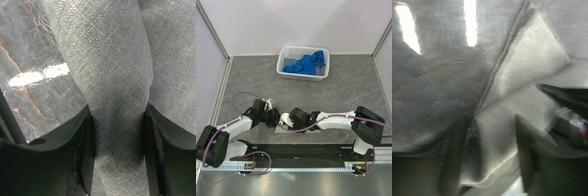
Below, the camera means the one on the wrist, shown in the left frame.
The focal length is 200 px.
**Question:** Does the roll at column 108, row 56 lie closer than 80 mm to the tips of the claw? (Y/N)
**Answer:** Y

